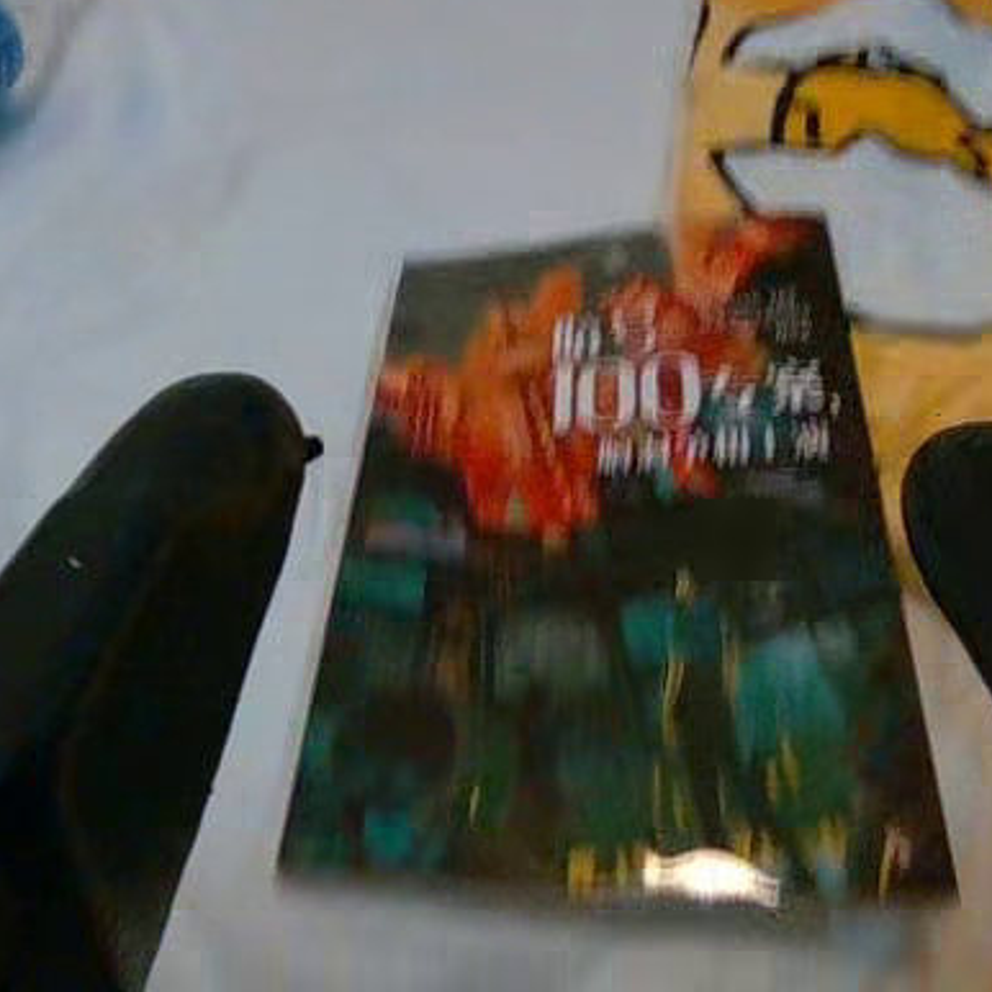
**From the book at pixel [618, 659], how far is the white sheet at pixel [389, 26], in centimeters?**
34.4 cm

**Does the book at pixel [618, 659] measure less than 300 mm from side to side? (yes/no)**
yes

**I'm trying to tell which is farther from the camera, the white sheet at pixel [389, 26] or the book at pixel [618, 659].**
the white sheet

